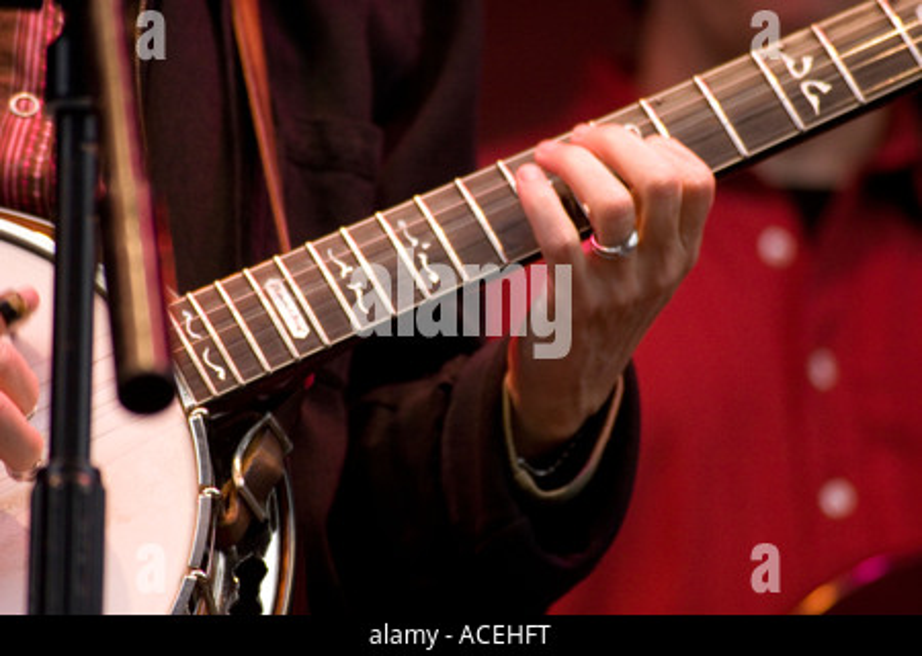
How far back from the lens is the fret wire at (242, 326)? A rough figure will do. 101 centimeters
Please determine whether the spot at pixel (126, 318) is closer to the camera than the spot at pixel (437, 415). yep
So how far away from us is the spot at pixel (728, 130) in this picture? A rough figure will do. 104 centimeters
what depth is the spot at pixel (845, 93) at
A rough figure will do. 104 centimeters
